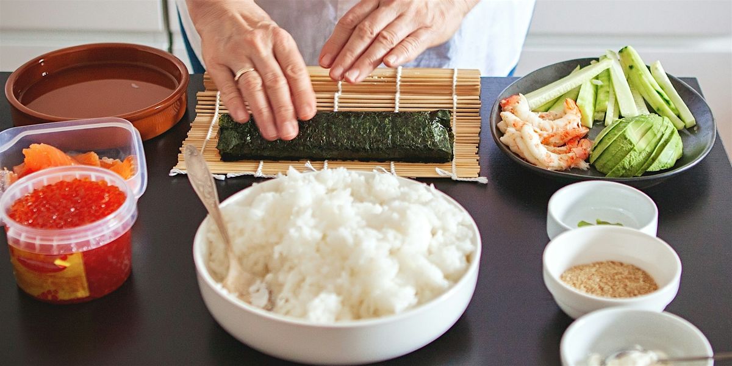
- distance camera to the white ceramic bowl at 610,250 (mm): 819
- the black ceramic plate at 690,135 observed depth (mm): 1015
- distant one of the metal spoon at 211,204, the bamboo sushi rolling mat at 362,99: bamboo sushi rolling mat
- range to the brown glazed dish at 100,87 (mm): 1059
- depth of the point at 85,194 (mm): 830
- the point at 457,294 z-depth (mm): 759
- d(the bamboo sushi rolling mat at 362,99, the brown glazed dish at 100,87) (mm): 245
